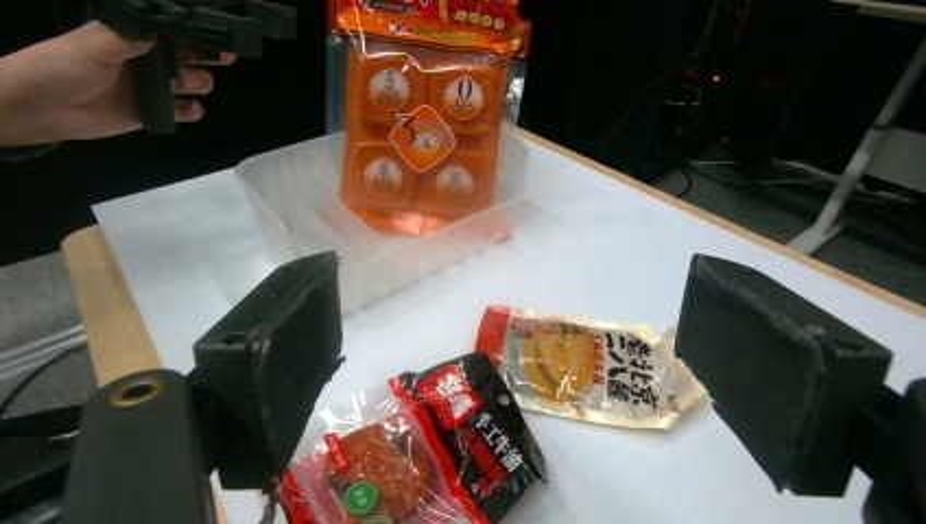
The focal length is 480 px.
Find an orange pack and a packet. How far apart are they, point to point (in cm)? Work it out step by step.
Orange pack: at (433, 53), depth ≈ 42.4 cm
Packet: at (590, 370), depth ≈ 32.6 cm
Offset across the image ≈ 28.5 cm
Depth offset = 42.4 - 32.6 = 9.8 cm
Distance = √(offset across the image² + depth offset²) = √(28.5² + 9.8²) = 30.1 cm
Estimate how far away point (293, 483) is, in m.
0.263
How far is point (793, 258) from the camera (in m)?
0.463
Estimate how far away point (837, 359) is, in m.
0.062
